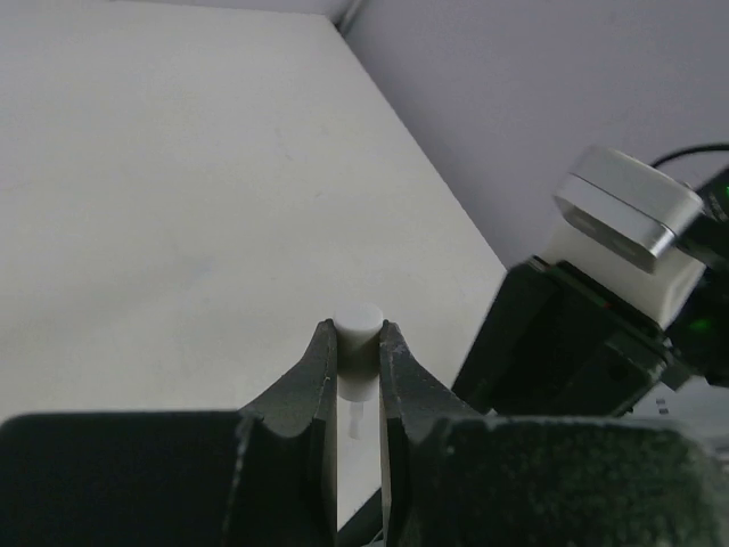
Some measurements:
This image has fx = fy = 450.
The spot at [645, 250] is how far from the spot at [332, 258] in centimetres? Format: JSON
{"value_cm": 45.8}
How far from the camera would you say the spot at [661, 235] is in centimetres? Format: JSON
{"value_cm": 14.8}
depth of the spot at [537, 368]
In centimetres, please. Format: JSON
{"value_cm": 21.6}
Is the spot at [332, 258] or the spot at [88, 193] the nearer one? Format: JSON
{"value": "spot at [88, 193]"}
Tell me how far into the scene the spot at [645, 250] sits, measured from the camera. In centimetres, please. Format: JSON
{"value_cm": 15.0}
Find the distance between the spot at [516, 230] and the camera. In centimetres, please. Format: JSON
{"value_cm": 81.1}
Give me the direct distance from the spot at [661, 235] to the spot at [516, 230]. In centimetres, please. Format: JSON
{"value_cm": 69.0}
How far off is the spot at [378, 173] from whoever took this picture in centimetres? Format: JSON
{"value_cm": 71.7}
